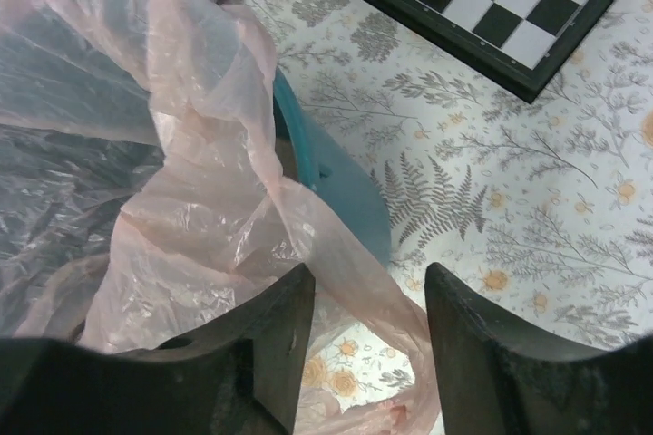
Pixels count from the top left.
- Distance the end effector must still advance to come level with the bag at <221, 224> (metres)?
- 0.022 metres.
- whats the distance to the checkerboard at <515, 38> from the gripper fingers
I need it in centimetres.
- 32.4 centimetres.
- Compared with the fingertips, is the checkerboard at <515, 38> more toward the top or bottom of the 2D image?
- Top.
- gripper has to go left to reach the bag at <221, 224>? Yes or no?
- Yes.
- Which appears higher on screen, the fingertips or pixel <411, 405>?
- The fingertips.
